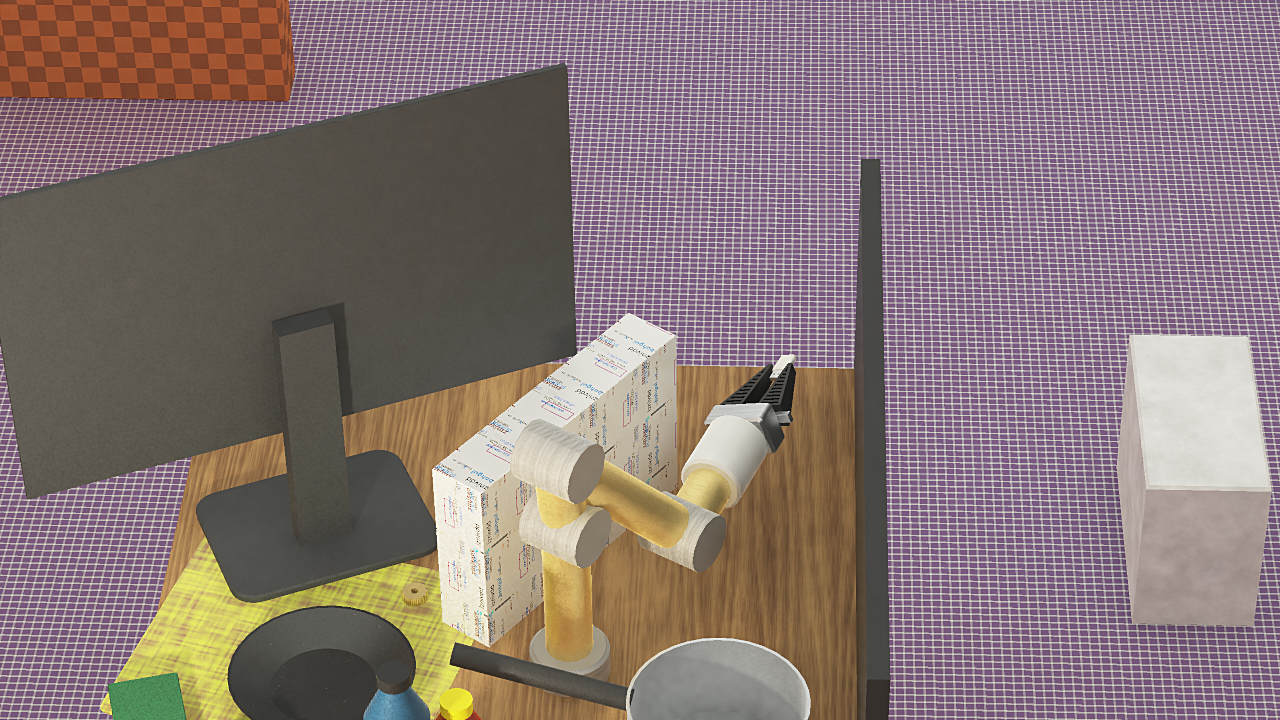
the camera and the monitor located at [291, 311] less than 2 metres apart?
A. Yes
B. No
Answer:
B.
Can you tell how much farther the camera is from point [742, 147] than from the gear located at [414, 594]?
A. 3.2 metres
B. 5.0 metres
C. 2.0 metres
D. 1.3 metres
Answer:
C.
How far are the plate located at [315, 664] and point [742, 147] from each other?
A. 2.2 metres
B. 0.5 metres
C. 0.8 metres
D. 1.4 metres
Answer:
A.
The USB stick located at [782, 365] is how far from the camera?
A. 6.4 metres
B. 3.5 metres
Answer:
B.
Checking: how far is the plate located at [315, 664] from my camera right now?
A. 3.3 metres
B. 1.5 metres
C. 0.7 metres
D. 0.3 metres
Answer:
A.
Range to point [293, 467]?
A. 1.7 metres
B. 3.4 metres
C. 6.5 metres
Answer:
B.
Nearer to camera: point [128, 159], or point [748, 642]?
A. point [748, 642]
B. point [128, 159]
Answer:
A.
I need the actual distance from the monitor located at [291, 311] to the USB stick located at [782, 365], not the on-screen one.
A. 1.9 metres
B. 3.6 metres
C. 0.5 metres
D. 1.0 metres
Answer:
C.
